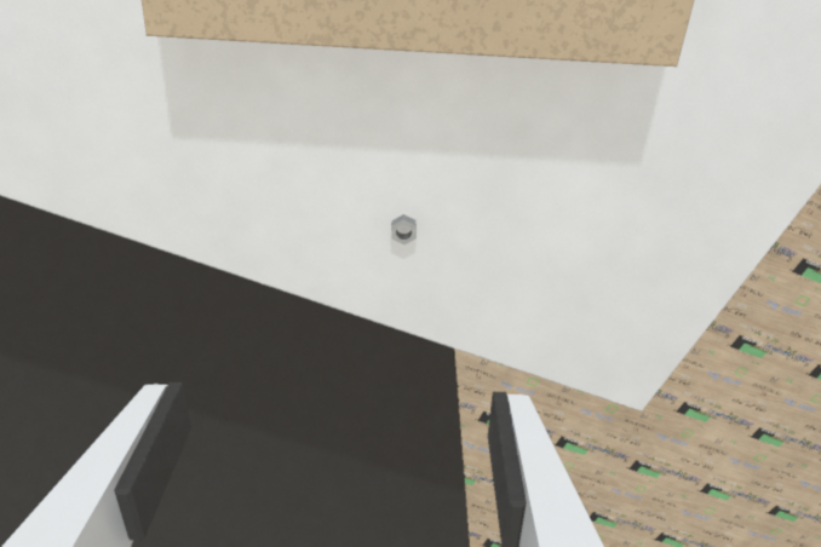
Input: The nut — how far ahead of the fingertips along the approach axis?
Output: Approximately 8.8 inches
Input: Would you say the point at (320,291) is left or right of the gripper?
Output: Left
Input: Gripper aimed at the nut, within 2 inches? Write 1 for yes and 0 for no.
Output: 0
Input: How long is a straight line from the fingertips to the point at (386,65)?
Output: Approximately 8.9 inches
